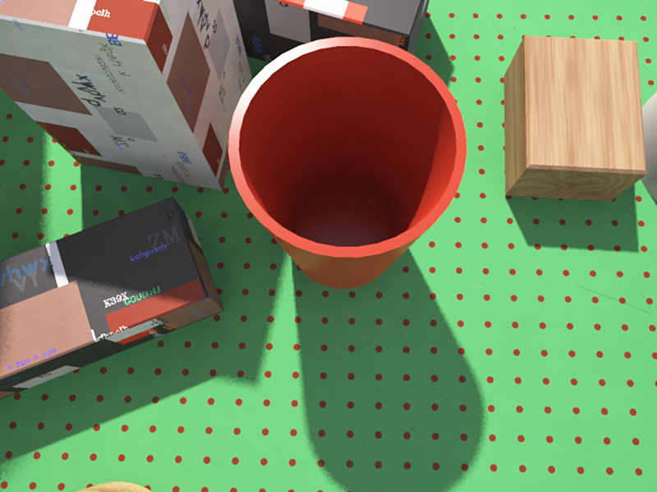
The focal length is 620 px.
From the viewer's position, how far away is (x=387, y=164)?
246 mm

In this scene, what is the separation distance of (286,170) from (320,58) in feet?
0.18

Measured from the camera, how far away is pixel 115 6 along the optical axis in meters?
0.17

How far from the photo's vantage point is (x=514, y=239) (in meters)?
0.28

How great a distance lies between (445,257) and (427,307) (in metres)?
0.02

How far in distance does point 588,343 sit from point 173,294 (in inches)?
6.91

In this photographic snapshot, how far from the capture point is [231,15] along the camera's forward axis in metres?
0.25

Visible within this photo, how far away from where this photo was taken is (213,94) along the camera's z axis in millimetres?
243

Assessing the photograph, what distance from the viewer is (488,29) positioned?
30.7 centimetres

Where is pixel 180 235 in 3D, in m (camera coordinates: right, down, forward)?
(-0.058, -0.004, 0.244)

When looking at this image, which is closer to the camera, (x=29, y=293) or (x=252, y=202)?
(x=252, y=202)

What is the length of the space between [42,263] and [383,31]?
163mm

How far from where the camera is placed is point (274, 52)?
0.29 meters

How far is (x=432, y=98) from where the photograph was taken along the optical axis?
190 millimetres

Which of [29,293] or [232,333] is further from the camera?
[232,333]

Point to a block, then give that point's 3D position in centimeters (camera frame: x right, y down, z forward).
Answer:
(573,119), at (10.1, -5.2, 25.5)

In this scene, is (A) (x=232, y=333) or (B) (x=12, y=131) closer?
(A) (x=232, y=333)

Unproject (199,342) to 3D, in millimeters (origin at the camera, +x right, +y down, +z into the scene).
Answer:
(-56, 42, 269)
